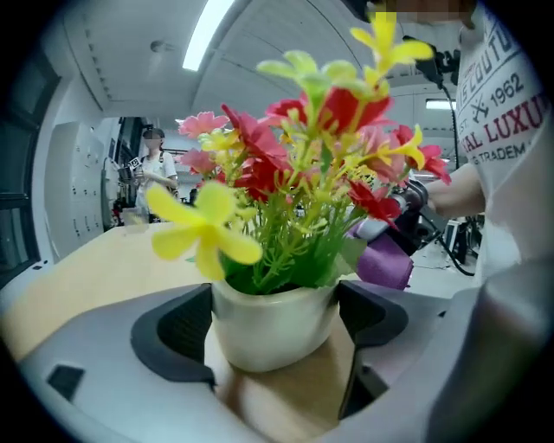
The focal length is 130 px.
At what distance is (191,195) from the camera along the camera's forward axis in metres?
5.179

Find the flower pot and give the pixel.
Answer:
(269,336)
